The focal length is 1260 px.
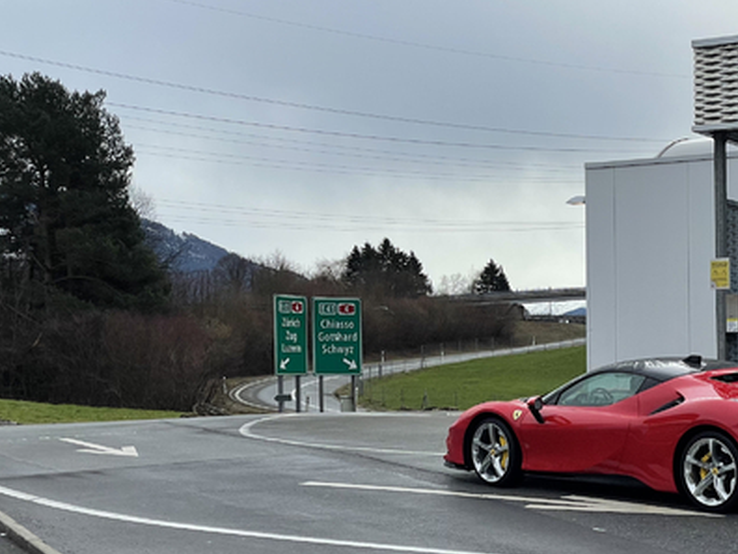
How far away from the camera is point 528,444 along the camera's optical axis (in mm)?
12231

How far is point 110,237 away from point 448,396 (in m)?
23.2

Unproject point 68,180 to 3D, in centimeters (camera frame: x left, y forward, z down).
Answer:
(1378, 5848, -443)

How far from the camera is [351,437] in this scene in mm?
18673

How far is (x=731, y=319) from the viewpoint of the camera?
16.4 m

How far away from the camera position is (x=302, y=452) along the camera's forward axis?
54.1 feet

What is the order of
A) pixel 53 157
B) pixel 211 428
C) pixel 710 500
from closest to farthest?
pixel 710 500 → pixel 211 428 → pixel 53 157

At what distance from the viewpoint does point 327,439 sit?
1842 cm

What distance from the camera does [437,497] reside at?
12.0 metres

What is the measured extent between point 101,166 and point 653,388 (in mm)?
49830

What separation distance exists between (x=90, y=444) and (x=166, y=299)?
144 ft

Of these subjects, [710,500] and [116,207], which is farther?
[116,207]

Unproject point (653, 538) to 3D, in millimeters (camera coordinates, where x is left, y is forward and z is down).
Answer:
(-2188, 9530, 2010)

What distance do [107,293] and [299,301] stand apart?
2645 cm

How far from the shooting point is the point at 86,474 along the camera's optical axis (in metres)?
14.5

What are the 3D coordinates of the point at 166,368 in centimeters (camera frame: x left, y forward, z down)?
(929, 5816, 421)

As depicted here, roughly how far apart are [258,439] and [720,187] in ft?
25.1

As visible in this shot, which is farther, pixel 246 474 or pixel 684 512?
pixel 246 474

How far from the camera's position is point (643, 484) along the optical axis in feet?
36.4

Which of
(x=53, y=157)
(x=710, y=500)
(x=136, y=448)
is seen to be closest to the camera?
(x=710, y=500)

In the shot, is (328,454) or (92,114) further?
(92,114)

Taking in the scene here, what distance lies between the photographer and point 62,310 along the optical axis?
57.8m

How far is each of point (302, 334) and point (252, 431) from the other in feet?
49.2
